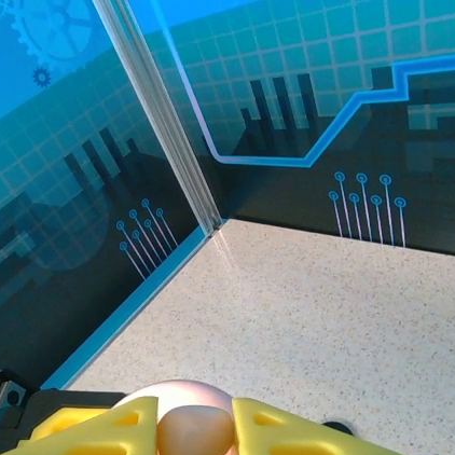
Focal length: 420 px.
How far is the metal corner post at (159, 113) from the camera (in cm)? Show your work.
Real span ≈ 5.3 cm
Edge pixels: (148, 119), (173, 107)
Span in the image = sqrt((173 - 148)^2 + (119 - 107)^2) = 28 px
Distance = focal length * real span / span in the image = 420 * 5.3 / 28 = 79.5 cm
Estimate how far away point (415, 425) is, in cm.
47.4
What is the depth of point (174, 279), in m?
0.855
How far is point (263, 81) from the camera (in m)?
0.656
